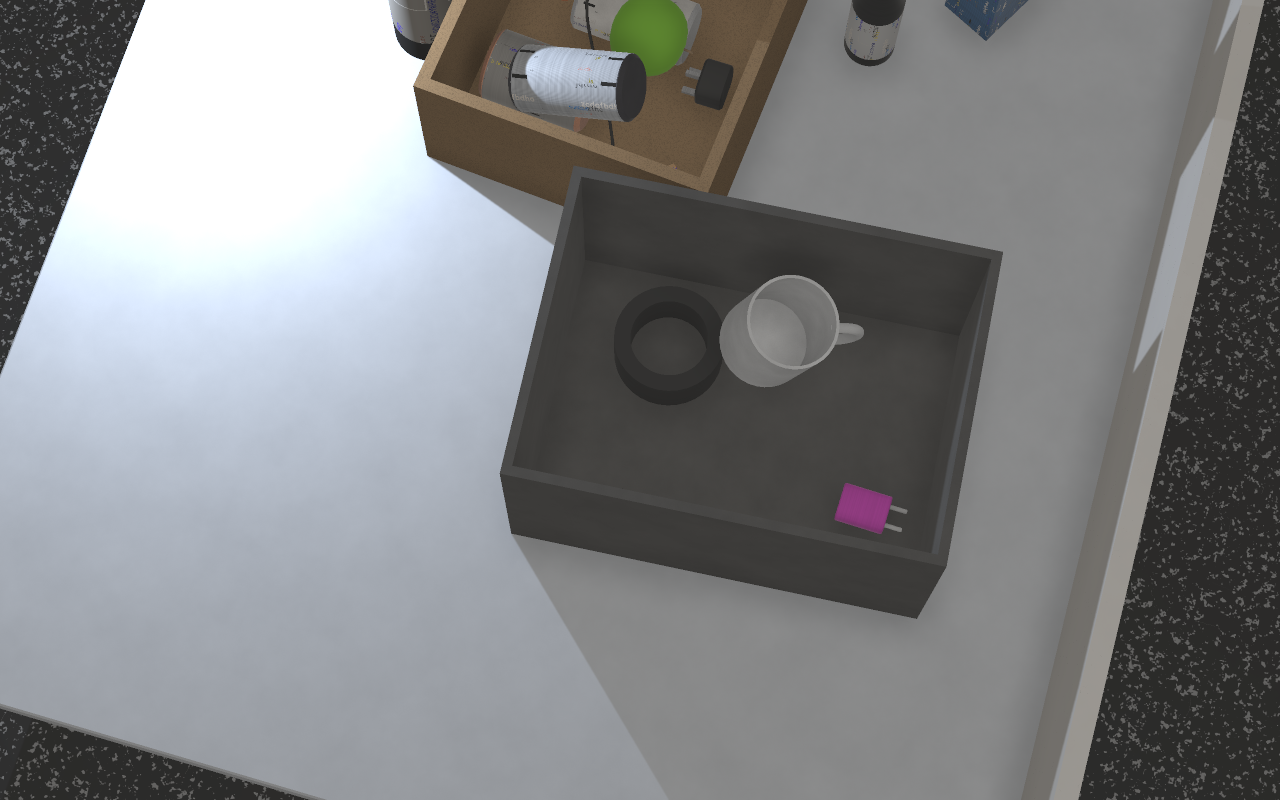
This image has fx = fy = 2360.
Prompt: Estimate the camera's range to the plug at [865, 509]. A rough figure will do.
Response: Its depth is about 2.3 metres.

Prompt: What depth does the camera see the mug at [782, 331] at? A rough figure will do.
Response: 2.3 metres from the camera.

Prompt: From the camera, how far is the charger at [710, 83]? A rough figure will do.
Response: I'd estimate 2.4 metres.

